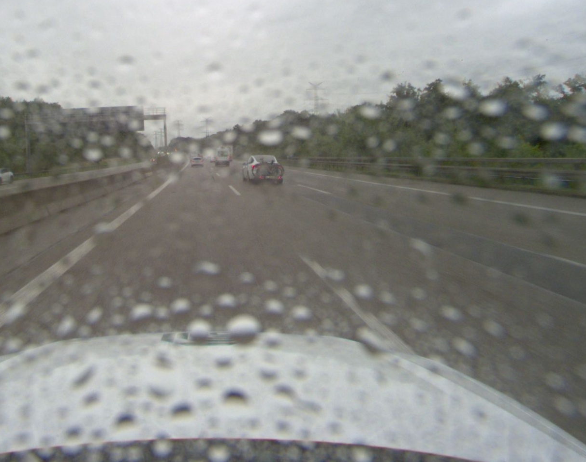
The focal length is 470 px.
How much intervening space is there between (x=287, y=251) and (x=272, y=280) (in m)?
1.85

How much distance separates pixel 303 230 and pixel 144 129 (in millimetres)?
57379

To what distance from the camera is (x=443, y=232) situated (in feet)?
32.1

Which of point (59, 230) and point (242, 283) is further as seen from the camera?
point (59, 230)

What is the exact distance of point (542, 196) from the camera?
57.1ft

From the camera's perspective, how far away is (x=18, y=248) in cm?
756

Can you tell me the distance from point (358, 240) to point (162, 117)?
2255 inches

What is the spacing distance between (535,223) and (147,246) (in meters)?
8.14

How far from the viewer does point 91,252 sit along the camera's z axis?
7.34 metres

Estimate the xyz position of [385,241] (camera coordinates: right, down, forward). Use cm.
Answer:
(148, 14, 876)

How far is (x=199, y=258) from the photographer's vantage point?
7.11 metres

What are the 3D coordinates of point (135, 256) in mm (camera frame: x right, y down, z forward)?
(-2464, 420, 7109)

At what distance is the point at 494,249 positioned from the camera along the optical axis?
818 centimetres

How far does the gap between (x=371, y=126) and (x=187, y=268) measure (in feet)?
162

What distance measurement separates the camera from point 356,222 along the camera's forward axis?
11.0 meters

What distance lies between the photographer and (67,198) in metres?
14.0

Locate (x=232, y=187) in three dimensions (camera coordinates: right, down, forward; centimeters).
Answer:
(-308, -209, 2312)

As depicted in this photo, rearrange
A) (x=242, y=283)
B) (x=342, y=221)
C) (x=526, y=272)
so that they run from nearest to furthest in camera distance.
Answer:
(x=242, y=283), (x=526, y=272), (x=342, y=221)

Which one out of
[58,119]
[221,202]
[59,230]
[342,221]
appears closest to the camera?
[59,230]

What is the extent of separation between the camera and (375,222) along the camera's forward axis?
1111 centimetres

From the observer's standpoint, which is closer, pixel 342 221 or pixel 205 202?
pixel 342 221

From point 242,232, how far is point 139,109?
56.5 meters

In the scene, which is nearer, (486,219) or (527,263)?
(527,263)
